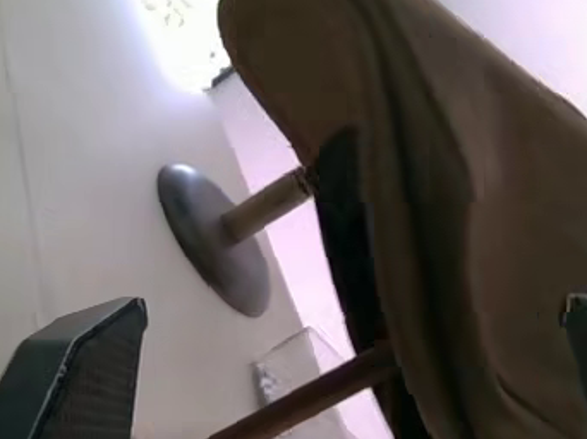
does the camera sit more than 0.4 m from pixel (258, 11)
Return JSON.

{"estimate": false}

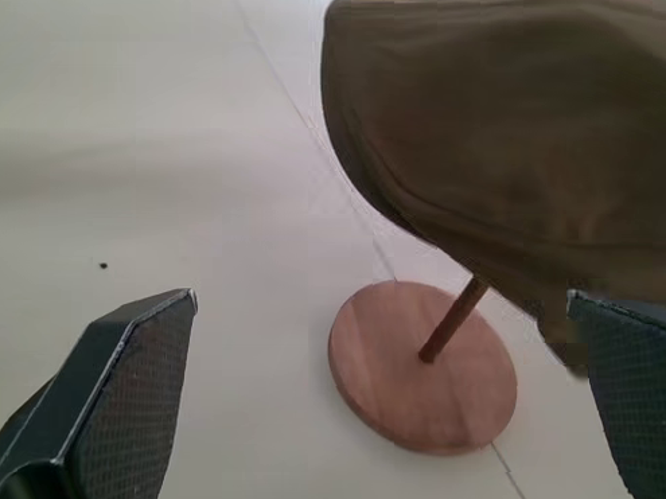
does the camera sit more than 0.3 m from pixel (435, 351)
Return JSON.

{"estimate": true}

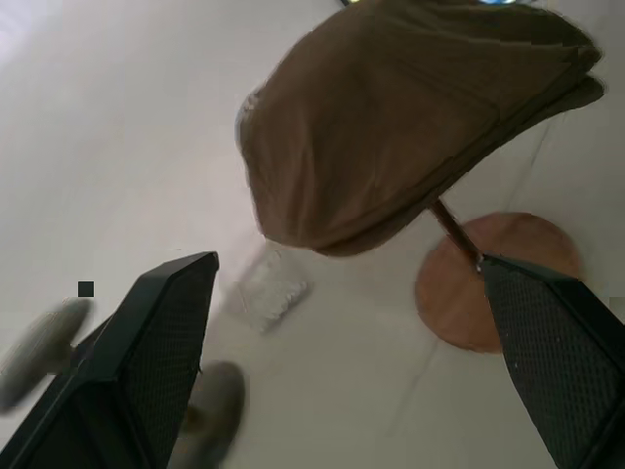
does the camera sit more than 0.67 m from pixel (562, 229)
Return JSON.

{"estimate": false}

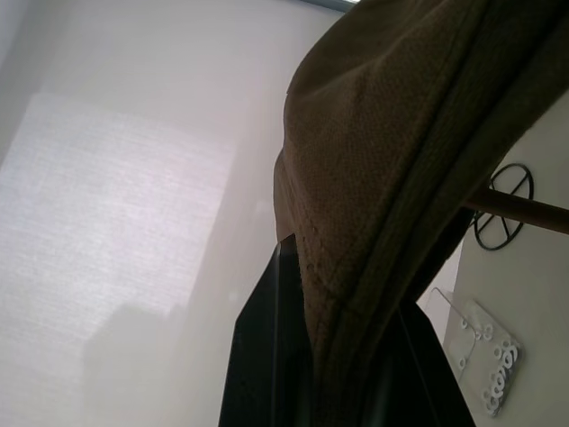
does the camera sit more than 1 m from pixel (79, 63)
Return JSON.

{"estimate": false}

